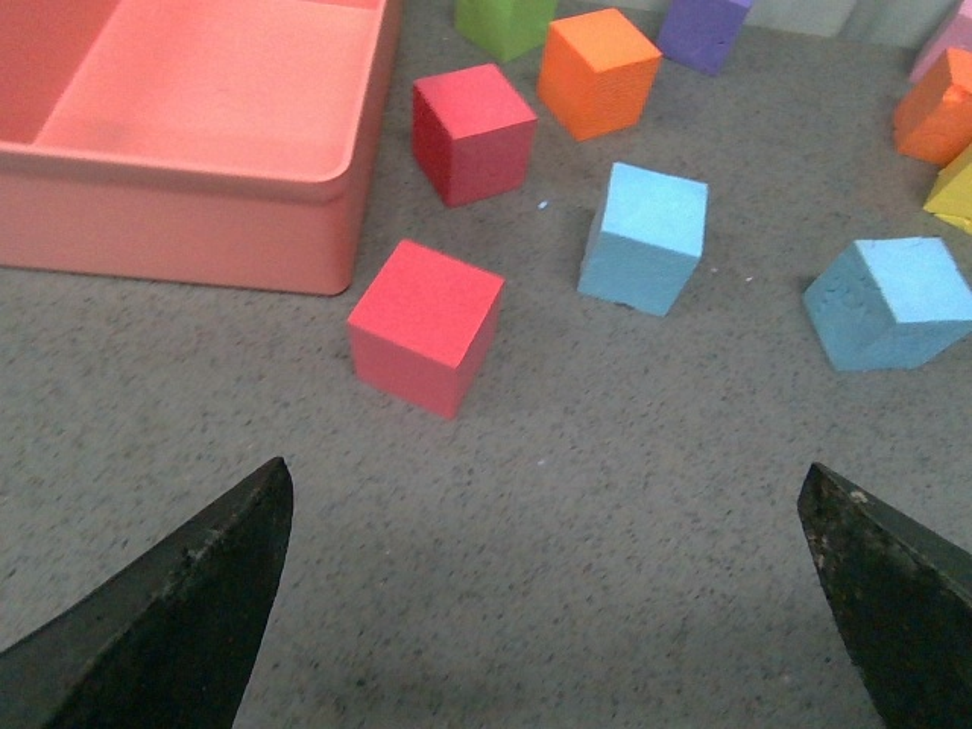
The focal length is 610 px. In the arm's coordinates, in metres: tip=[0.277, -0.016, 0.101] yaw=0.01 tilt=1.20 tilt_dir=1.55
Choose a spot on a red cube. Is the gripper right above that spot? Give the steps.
Red cube: pixel (422, 319)
Going straight down, the gripper lands at: (467, 707)
Offset right in the picture ≈ -0.029 m
Offset up in the picture ≈ 0.152 m
Picture right, in the arm's axes = (cos(yaw), sin(yaw)) = (cos(0.01), sin(0.01)) = (1.000, 0.010)
Picture up, in the arm's axes = (-sin(yaw), cos(yaw)) = (-0.010, 1.000)
Move = offset right * picture right + offset up * picture up = -0.029 * (1.000, 0.010) + 0.152 * (-0.010, 1.000) = (-0.031, 0.152) m
Goal = tip + move = (0.277, -0.016) + (-0.031, 0.152) = (0.246, 0.136) m
Length of the move = sqrt((-0.031)^2 + 0.152^2) = 0.155 m
Lined up (within 0.02 m)? 0.155 >= 0.02, so no
